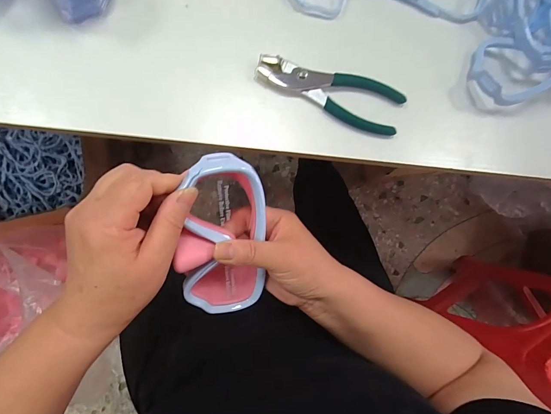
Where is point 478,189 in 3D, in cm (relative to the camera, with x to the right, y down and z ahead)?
(73.2, -6.2, 116.5)

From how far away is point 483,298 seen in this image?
114.9 centimetres

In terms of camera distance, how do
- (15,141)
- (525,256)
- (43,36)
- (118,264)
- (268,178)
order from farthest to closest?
(525,256)
(268,178)
(15,141)
(43,36)
(118,264)

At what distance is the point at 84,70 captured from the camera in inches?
11.79

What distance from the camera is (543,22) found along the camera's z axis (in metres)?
0.356

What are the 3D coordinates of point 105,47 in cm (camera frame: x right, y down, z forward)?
(-16.8, -15.7, 30.7)

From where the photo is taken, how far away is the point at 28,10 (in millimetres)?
296

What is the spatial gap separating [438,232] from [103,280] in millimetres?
1210

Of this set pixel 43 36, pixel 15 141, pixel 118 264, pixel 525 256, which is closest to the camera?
pixel 118 264

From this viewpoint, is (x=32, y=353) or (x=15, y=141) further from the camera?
(x=15, y=141)

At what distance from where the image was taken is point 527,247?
1.263 m

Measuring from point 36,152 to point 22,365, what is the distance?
0.838 m

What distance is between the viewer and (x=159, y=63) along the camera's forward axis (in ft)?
1.073

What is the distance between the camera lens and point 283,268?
26.2 centimetres

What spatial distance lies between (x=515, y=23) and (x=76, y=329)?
490mm

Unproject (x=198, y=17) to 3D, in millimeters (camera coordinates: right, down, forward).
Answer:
(-81, -196, 328)

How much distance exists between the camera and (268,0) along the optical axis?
0.339 meters

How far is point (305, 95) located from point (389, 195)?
944 mm

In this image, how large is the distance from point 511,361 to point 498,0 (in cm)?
74.1

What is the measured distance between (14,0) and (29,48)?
0.052 meters

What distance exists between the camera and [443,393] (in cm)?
29.5

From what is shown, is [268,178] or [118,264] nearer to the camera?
[118,264]

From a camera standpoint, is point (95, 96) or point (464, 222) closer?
point (95, 96)
